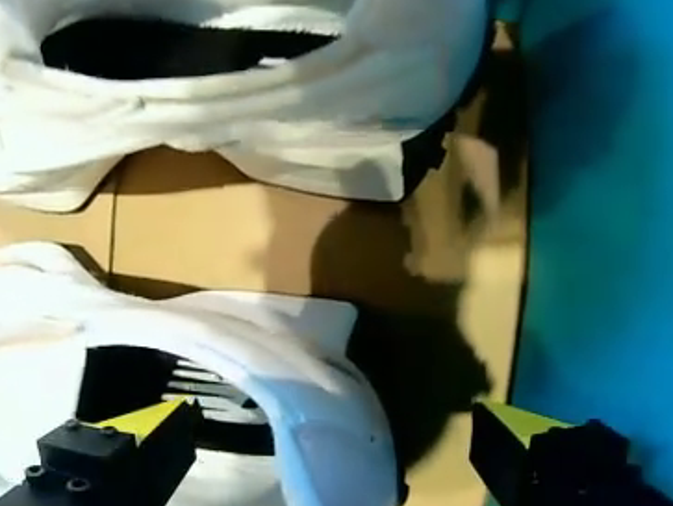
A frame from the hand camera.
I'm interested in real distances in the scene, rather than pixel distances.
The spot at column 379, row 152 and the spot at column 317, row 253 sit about 5.9 centimeters from each other.
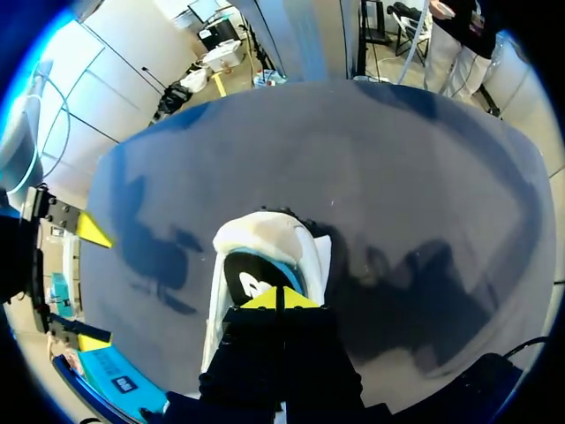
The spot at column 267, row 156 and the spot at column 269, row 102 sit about 11.1 centimeters from each other.
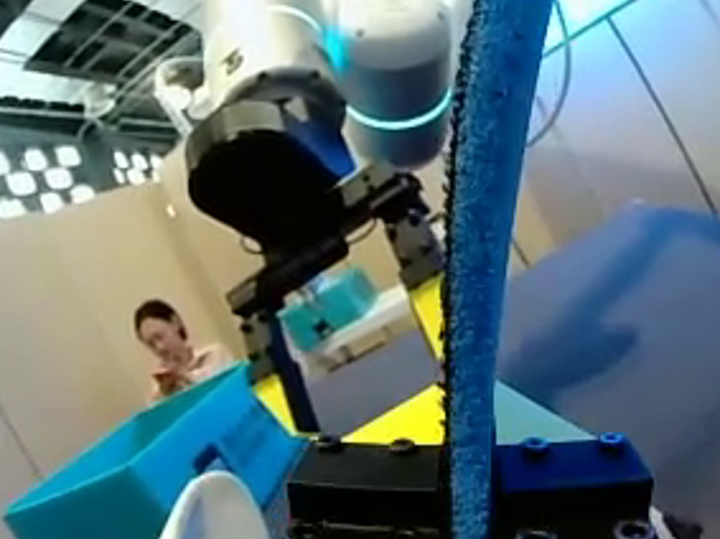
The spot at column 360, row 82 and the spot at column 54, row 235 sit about 245.9 centimeters from each other.
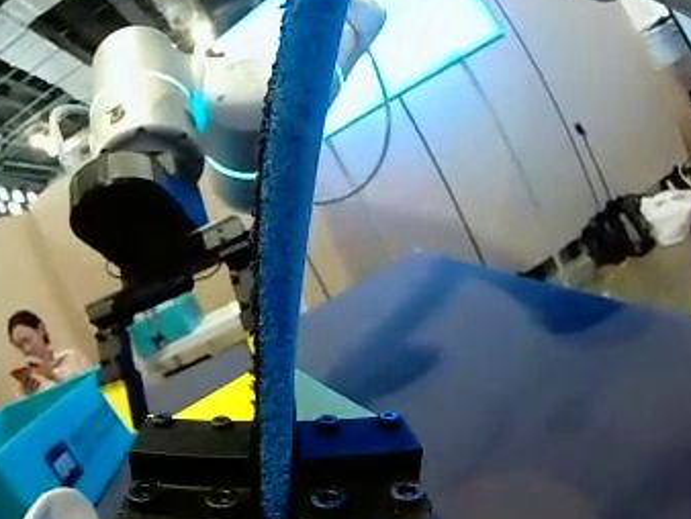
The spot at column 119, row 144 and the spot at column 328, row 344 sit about 50.6 centimeters from each other.
